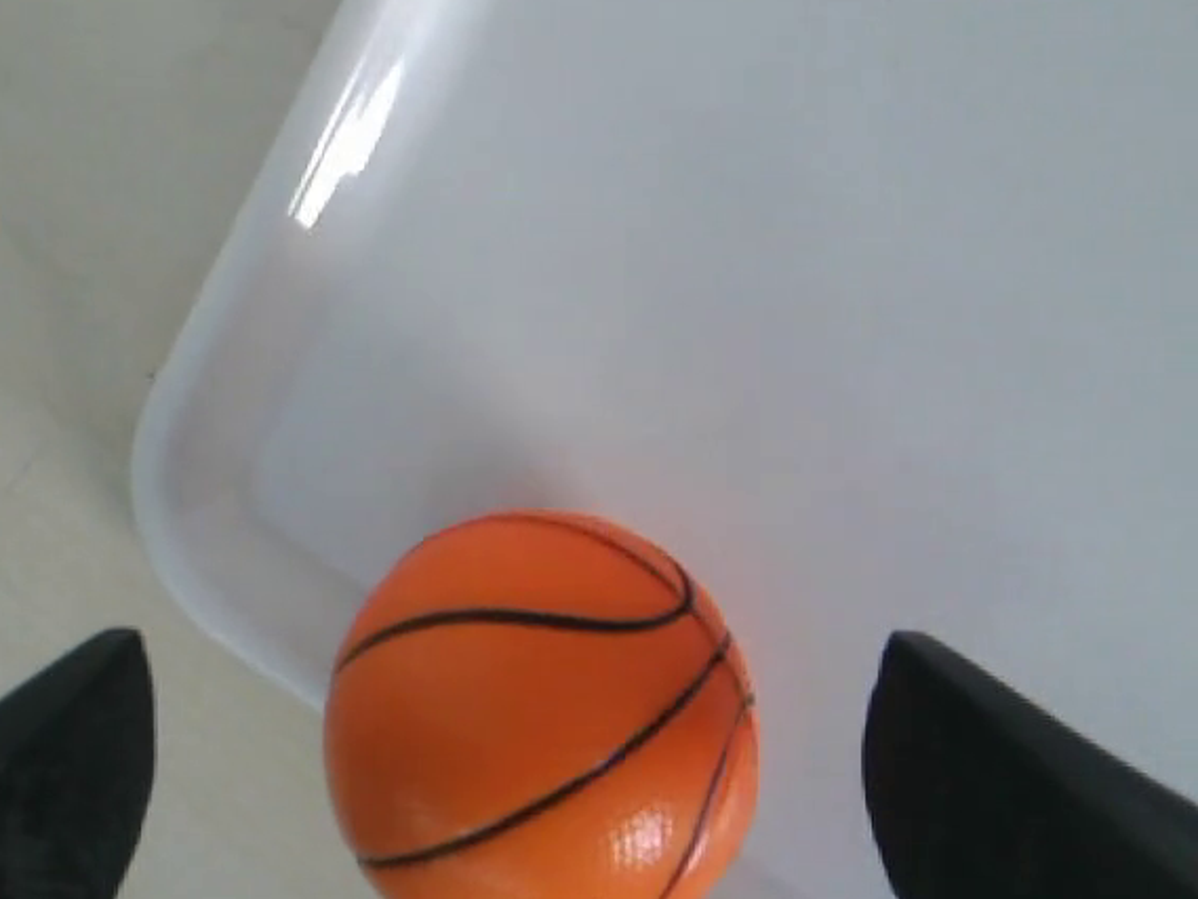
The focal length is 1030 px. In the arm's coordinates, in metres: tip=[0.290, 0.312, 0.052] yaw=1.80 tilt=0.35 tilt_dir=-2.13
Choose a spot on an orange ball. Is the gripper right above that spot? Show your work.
Orange ball: at (540, 725)
Going straight down, the gripper lands at: (516, 705)
Offset right in the image ≈ 0.004 m
Offset up in the image ≈ 0.000 m
Image right, in the arm's axes = (cos(yaw), sin(yaw)) = (cos(1.80), sin(1.80)) = (-0.227, 0.974)
Image up, in the arm's axes = (-sin(yaw), cos(yaw)) = (-0.974, -0.227)
Move = offset right × image right + offset up × image up = 0.004 × (-0.227, 0.974) + 0.000 × (-0.974, -0.227) = (-0.001, 0.004) m
New position = tip + move = (0.290, 0.312) + (-0.001, 0.004) = (0.289, 0.316) m
Length of the move = √((-0.001)² + 0.004²) = 0.004 m
Lined up (within 0.02 m)? 0.004 < 0.02, so yes
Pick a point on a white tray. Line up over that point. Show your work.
White tray: at (792, 272)
Going straight down, the gripper lands at: (516, 705)
Offset right in the image ≈ 0.030 m
Offset up in the image ≈ 0.053 m
Image right, in the arm's axes = (cos(yaw), sin(yaw)) = (cos(1.80), sin(1.80)) = (-0.227, 0.974)
Image up, in the arm's axes = (-sin(yaw), cos(yaw)) = (-0.974, -0.227)
Move = offset right × image right + offset up × image up = 0.030 × (-0.227, 0.974) + 0.053 × (-0.974, -0.227) = (-0.058, 0.017) m
New position = tip + move = (0.290, 0.312) + (-0.058, 0.017) = (0.232, 0.329) m
Length of the move = √((-0.058)² + 0.017²) = 0.060 m
Lined up before moving (within 0.02 m)? 0.060 ≥ 0.02, so no
